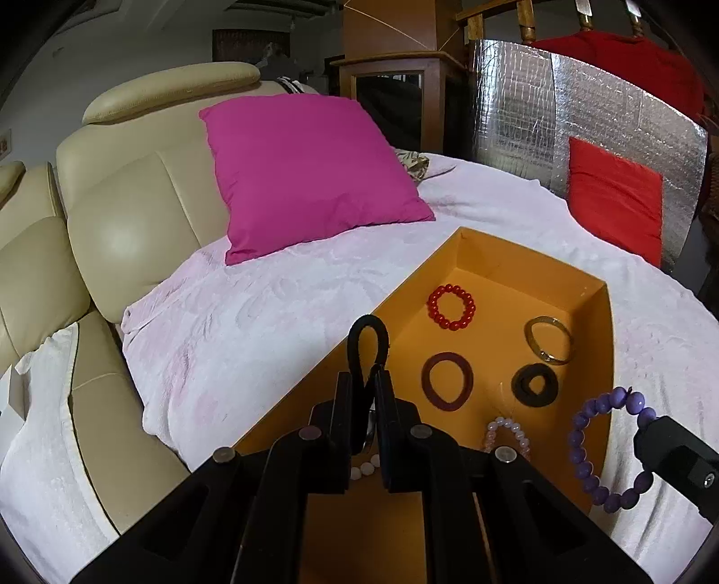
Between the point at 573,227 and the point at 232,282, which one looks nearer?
the point at 232,282

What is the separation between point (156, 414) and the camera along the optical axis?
0.226 metres

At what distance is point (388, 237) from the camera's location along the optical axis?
440mm

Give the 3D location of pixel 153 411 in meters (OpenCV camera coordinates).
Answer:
(-0.228, 0.113, 0.226)

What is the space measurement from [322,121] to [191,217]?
30.2 cm

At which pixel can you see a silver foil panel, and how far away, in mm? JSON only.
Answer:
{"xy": [540, 112], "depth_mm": 634}

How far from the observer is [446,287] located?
1.009ft

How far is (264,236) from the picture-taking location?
1.306 ft

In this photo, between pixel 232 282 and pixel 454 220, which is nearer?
pixel 232 282

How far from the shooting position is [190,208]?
40.2 centimetres

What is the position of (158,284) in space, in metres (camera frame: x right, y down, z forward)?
(-0.337, -0.041, 0.373)

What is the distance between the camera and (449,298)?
29.9 centimetres

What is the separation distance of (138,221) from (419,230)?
505 mm

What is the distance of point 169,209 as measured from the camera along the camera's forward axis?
0.377 metres

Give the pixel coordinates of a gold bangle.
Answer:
[548,338]

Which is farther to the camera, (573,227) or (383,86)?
(383,86)

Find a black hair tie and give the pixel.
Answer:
[367,345]

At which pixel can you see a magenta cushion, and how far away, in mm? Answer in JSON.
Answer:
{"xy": [311, 171], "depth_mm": 406}

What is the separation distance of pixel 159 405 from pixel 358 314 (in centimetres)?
24.9

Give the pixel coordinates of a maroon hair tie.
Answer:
(446, 381)

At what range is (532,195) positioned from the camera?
0.530 m

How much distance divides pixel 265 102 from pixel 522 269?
52.7cm

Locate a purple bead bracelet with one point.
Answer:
[604, 449]
